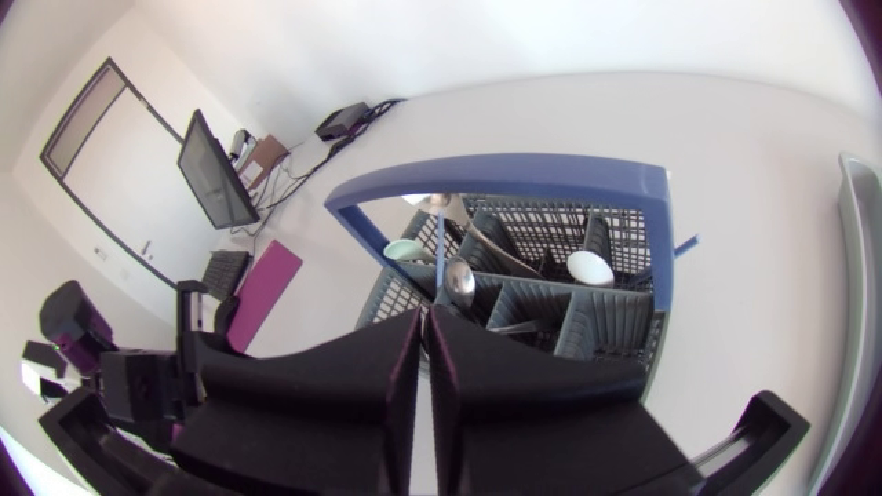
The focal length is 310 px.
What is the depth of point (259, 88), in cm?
140.8
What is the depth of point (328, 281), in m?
0.528
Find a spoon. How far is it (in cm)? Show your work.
Location: (403, 250)
Endpoints: (385, 249), (427, 251)
Size in the image = sqrt((427 - 385)**2 + (251 - 249)**2) = 42 px
Real size ~ 3.7 cm
Depth = focal length * real size / size in the image = 310 * 3.7 / 42 = 27.3 cm
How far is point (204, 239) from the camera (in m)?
2.082
